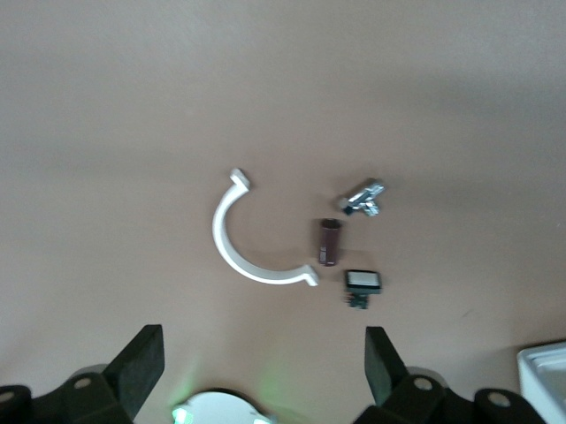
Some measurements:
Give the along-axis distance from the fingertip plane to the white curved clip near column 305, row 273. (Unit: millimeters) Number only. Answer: 334
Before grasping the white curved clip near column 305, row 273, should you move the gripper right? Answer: Yes.
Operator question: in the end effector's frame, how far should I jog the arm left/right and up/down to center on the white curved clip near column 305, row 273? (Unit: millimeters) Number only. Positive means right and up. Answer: [39, -52]
